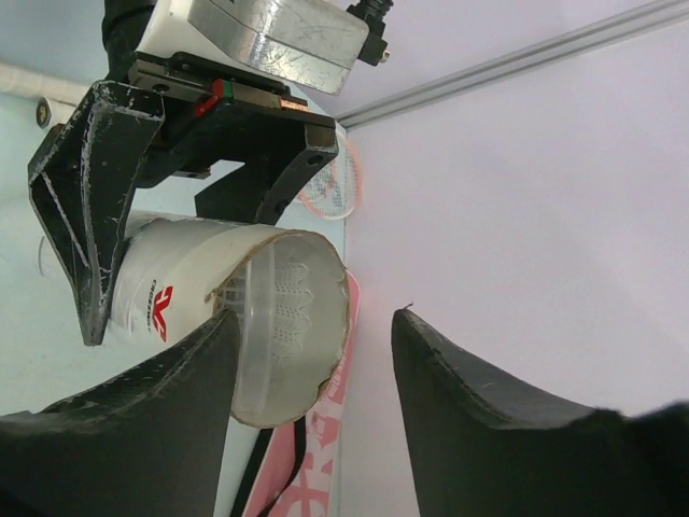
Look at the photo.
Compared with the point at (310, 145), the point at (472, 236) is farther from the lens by 643 mm.
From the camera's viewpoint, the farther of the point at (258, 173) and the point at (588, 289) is the point at (588, 289).
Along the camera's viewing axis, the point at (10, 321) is 408 mm out.
